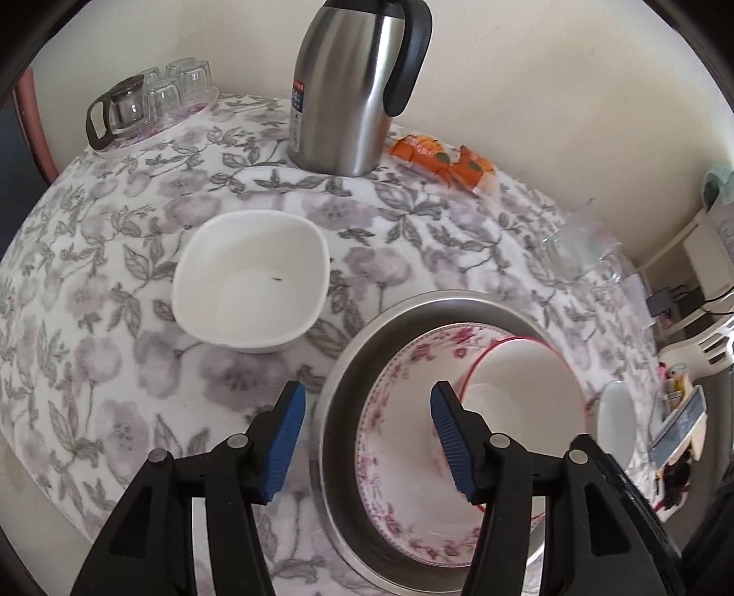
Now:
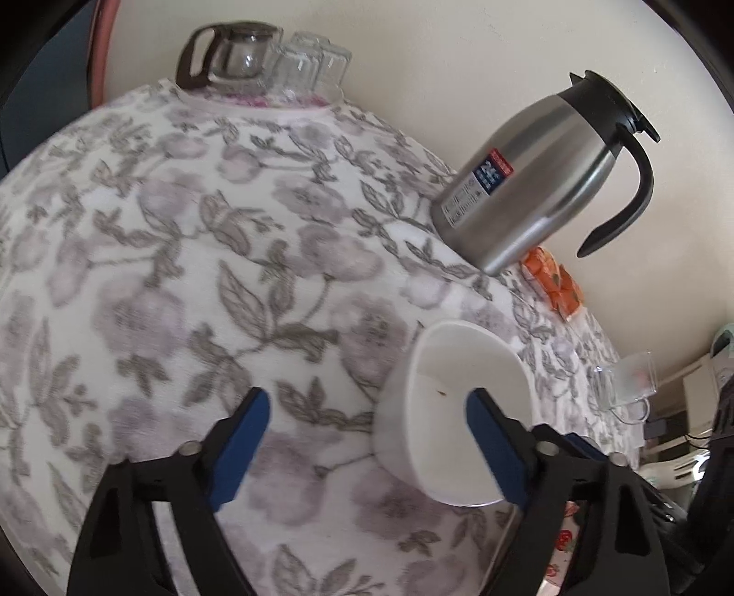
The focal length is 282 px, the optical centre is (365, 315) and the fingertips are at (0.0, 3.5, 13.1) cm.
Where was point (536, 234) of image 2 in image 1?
[371, 123]
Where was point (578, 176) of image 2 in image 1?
[364, 53]
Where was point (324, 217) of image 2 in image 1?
[189, 191]
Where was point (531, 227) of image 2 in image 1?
[362, 119]
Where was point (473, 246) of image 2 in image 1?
[322, 160]
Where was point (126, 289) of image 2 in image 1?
[80, 282]
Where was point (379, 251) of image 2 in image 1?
[222, 195]
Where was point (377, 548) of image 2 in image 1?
[226, 419]
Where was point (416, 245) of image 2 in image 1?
[264, 178]
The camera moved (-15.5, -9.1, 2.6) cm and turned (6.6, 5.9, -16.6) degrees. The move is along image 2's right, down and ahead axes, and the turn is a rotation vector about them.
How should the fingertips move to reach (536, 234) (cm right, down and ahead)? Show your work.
Same point in image 1: (371, 123)
Lens distortion: too large to triangulate
Depth by eye ≈ 25.1 cm
Right of the camera ≈ 18.1 cm
Down from the camera ≈ -8.6 cm
From the fingertips = (right, down, depth) - fingertips = (18.1, -8.6, 25.1) - (0.0, 3.5, 13.1) = (18.1, -12.1, 12.0) cm
Would the fingertips close on that exact spot? no
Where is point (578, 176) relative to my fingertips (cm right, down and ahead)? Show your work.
Same point in image 1: (364, 53)
Lens distortion: too large to triangulate
Depth by eye ≈ 18.2 cm
Right of the camera ≈ 19.8 cm
Down from the camera ≈ -12.9 cm
From the fingertips = (right, down, depth) - fingertips = (19.8, -12.9, 18.2) - (0.0, 3.5, 13.1) = (19.8, -16.4, 5.1) cm
Would the fingertips close on that exact spot? no
